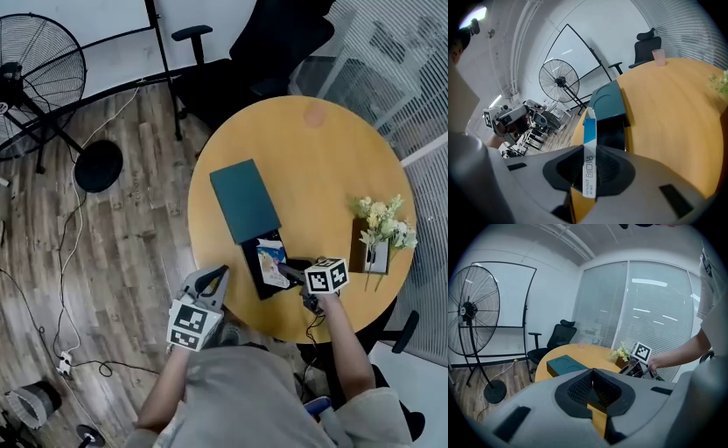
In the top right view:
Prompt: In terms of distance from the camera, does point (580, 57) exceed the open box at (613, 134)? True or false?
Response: true

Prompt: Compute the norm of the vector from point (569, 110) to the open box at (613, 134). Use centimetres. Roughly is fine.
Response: approximately 287 centimetres

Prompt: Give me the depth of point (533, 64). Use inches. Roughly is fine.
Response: approximately 67 inches

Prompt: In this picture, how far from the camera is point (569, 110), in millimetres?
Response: approximately 2922 millimetres

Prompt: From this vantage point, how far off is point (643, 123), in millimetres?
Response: approximately 167 millimetres

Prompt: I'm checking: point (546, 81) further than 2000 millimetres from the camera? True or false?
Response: false

